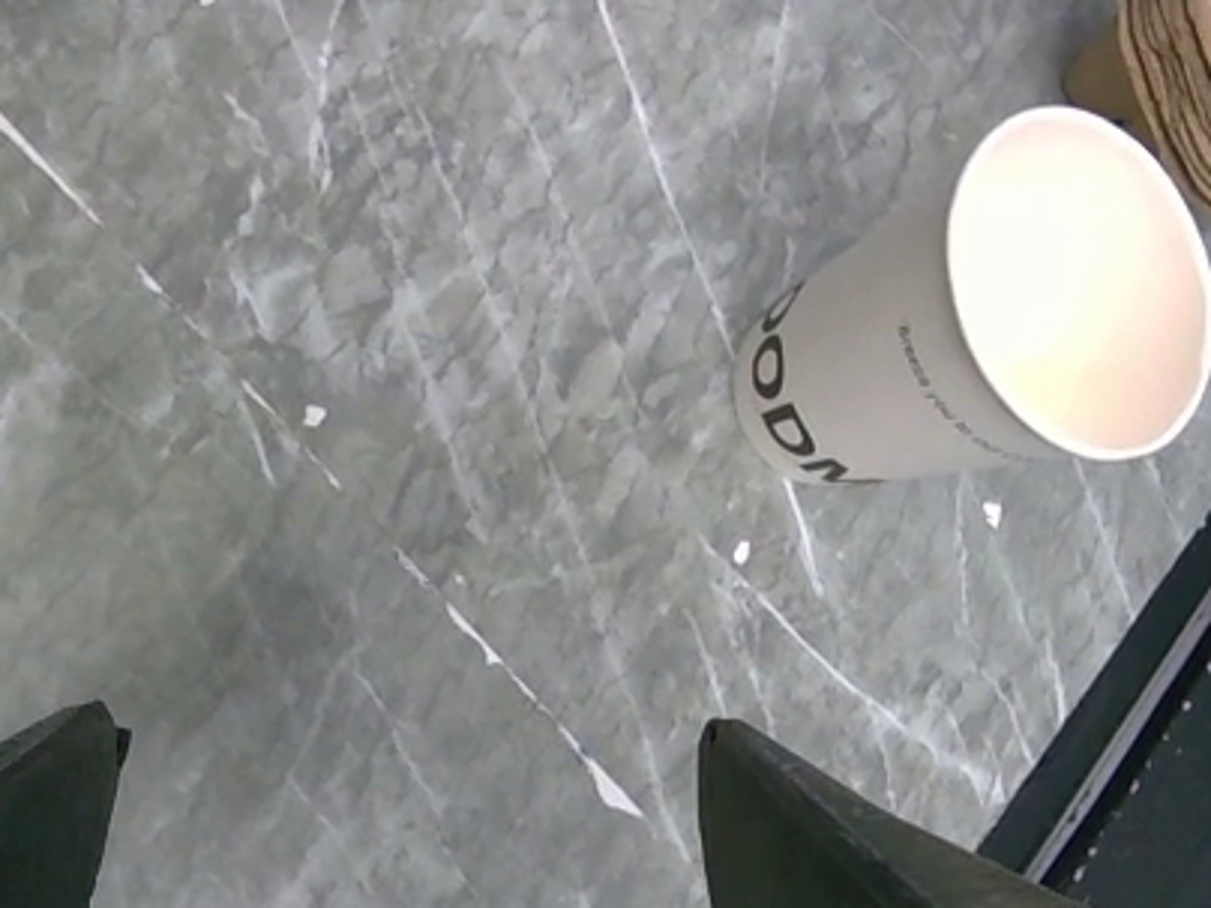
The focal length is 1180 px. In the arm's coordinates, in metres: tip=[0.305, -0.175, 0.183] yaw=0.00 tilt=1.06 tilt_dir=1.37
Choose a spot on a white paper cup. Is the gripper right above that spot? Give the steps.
White paper cup: at (1023, 313)
Spot straight below the gripper: (210, 756)
Error right in the picture ≈ 0.196 m
Error up in the picture ≈ 0.119 m
Picture right, in the arm's axes = (cos(yaw), sin(yaw)) = (cos(0.00), sin(0.00)) = (1.000, 0.000)
Picture up, in the arm's axes = (-sin(yaw), cos(yaw)) = (0.000, 1.000)
Move = error right · picture right + error up · picture up = 0.196 · (1.000, 0.000) + 0.119 · (0.000, 1.000) = (0.196, 0.119) m
New position = tip + move = (0.305, -0.175) + (0.196, 0.119) = (0.501, -0.056) m
Distance to move = √(0.196² + 0.119²) = 0.229 m
Lined up (within 0.02 m)? 0.229 ≥ 0.02, so no
